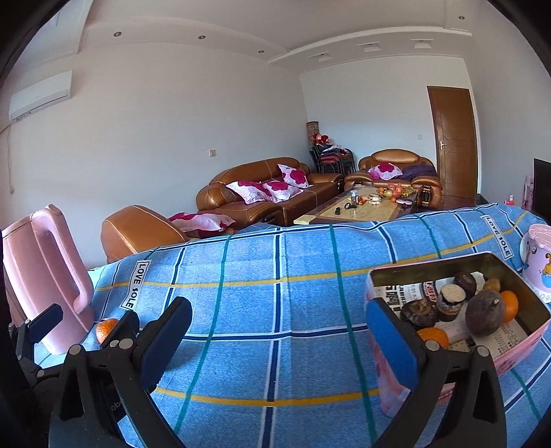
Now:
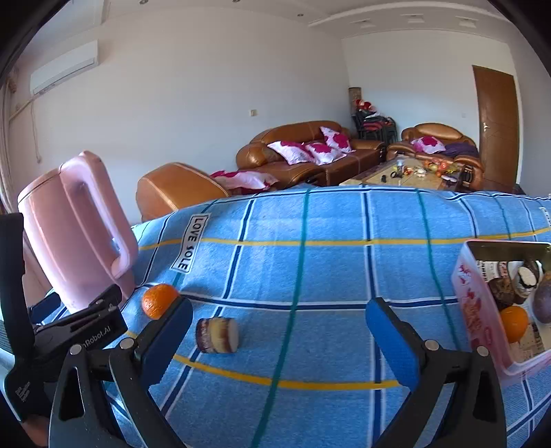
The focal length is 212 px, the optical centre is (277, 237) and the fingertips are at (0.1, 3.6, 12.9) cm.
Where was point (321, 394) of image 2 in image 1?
[221, 407]
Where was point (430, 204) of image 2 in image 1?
[343, 238]
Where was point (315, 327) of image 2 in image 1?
[223, 354]
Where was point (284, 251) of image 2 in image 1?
[205, 292]
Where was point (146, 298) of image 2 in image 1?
[99, 329]
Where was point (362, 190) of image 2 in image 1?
[275, 233]
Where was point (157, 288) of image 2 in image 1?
[107, 321]
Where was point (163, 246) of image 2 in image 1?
[115, 287]
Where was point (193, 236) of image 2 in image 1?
[137, 280]
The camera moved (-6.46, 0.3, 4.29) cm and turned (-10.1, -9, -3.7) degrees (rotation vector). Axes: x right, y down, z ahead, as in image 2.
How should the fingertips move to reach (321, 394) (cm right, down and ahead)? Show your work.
Same point in image 1: (221, 407)
Lens distortion: too large to triangulate
Depth by eye ≈ 12.1 cm
Right of the camera ≈ 3.2 cm
Down from the camera ≈ 11.4 cm
From the fingertips = (right, down, depth) - fingertips = (3.2, 11.4, 12.1) - (0.1, 3.6, 12.9) = (3.1, 7.8, -0.8) cm
Would closing now pinch that exact spot? no
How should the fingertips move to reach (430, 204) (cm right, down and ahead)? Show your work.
Same point in image 1: (343, 238)
Lens distortion: too large to triangulate
Depth by eye ≈ 22.4 cm
Right of the camera ≈ 20.2 cm
Down from the camera ≈ -4.3 cm
From the fingertips = (right, down, depth) - fingertips = (20.2, -4.3, 22.4) - (0.1, 3.6, 12.9) = (20.1, -7.9, 9.5) cm
Would closing now pinch that exact spot? no
